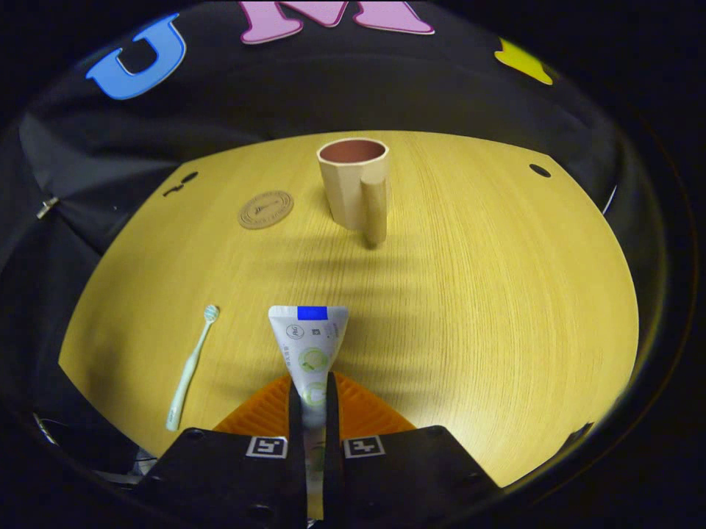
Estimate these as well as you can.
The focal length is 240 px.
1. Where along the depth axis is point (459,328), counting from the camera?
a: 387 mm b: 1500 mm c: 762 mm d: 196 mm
d
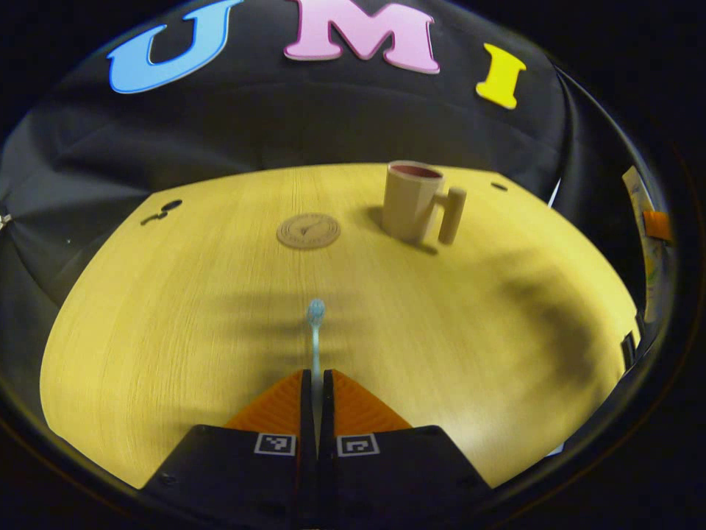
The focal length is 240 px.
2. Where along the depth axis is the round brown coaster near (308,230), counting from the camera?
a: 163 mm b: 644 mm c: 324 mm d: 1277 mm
c
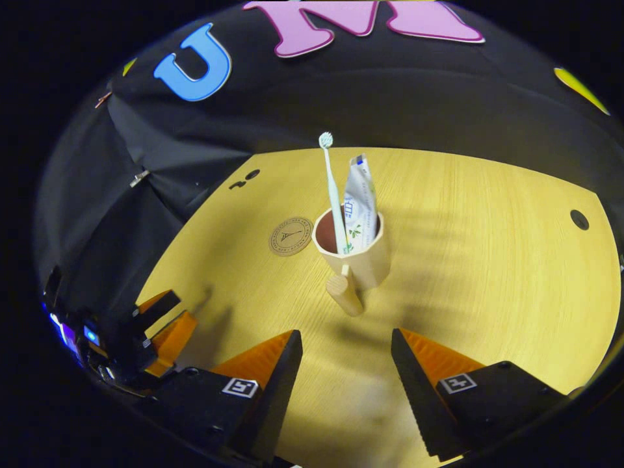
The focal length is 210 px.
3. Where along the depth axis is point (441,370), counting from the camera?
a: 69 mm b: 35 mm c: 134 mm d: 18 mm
a
